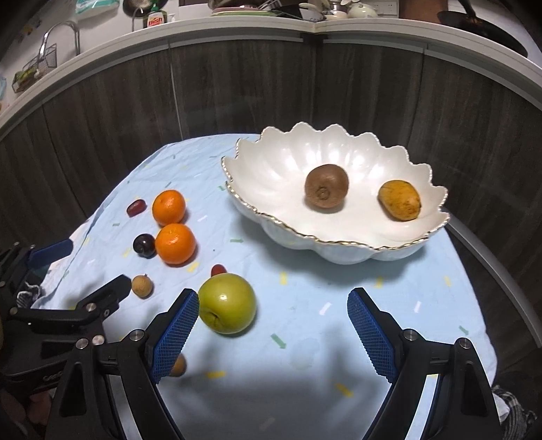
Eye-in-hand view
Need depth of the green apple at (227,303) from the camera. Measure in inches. 5.6 inches
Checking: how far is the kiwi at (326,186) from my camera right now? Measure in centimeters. 24.1 centimeters
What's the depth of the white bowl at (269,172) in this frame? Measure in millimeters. 323 millimeters
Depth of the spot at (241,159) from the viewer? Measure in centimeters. 28.1 centimeters
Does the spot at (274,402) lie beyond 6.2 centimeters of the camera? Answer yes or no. Yes
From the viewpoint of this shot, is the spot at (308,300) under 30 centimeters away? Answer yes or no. Yes
